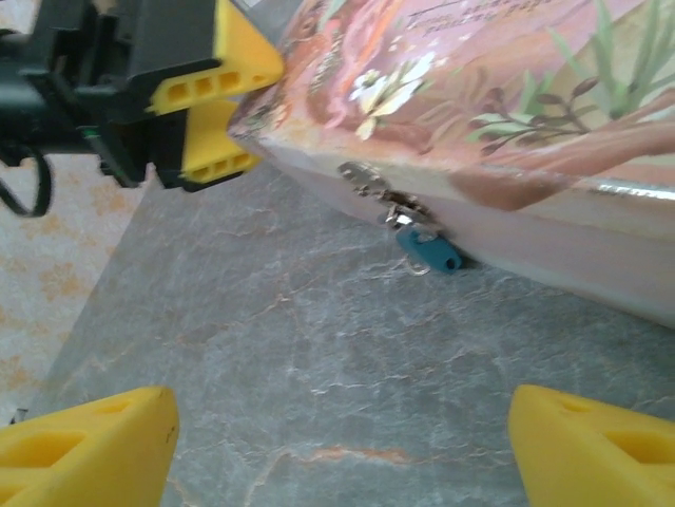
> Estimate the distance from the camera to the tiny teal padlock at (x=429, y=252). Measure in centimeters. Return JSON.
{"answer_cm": 17.2}
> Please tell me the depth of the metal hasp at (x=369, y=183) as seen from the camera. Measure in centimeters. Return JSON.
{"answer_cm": 13.5}
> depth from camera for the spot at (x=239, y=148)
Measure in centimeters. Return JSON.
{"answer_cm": 23.4}
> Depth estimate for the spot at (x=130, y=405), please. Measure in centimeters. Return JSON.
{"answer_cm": 8.0}
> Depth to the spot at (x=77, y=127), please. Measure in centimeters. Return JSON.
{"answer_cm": 18.3}
